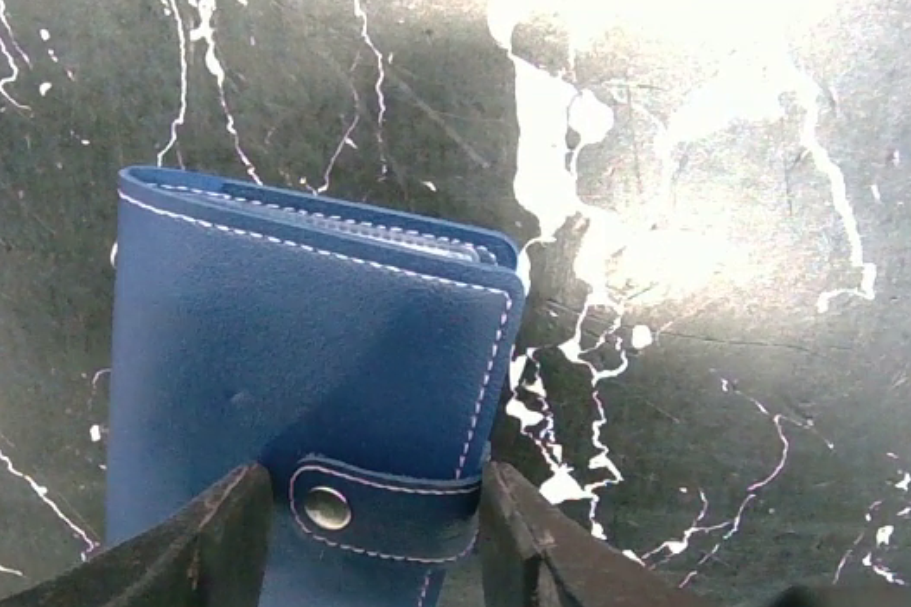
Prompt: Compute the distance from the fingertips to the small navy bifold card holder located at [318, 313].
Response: 37 millimeters

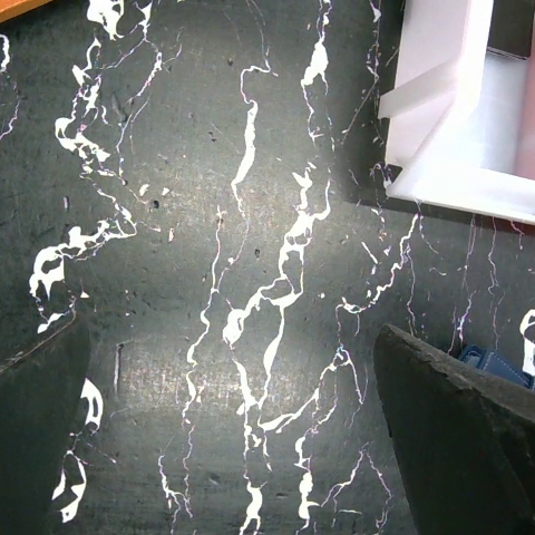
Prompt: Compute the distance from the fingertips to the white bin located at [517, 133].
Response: 284 millimeters

